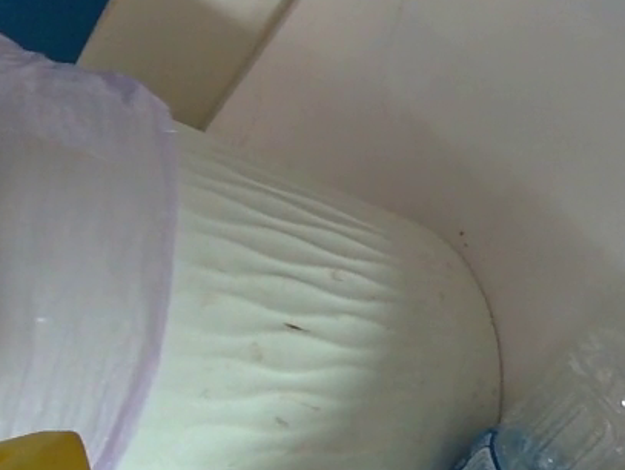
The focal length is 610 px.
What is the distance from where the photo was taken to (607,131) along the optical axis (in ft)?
0.98

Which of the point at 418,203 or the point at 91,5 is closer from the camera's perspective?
the point at 418,203

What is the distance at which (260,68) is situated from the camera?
1.944 feet

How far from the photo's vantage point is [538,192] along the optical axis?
1.065 ft

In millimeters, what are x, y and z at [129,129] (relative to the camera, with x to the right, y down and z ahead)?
(-58, -34, 203)

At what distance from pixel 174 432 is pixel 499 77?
0.28 meters

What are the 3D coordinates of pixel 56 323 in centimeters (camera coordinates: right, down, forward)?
(-6.5, 2.3, 16.1)

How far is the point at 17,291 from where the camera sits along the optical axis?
156mm

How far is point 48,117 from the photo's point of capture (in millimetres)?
185

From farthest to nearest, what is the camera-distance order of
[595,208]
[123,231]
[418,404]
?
1. [595,208]
2. [418,404]
3. [123,231]

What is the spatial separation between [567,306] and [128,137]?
22.3cm

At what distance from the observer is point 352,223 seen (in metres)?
0.29

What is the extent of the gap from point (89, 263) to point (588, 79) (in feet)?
0.89

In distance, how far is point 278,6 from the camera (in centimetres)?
60.0

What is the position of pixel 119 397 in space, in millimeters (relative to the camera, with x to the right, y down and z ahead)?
(-52, 44, 170)

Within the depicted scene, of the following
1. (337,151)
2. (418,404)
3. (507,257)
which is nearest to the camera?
(418,404)

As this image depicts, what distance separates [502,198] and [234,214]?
7.06 inches

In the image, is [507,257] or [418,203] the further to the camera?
[418,203]

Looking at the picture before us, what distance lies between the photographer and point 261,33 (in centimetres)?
62.3

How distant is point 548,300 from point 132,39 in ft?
1.54

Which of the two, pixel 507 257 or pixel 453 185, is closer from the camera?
pixel 507 257

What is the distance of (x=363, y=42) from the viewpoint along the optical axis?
474mm

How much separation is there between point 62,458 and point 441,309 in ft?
0.76
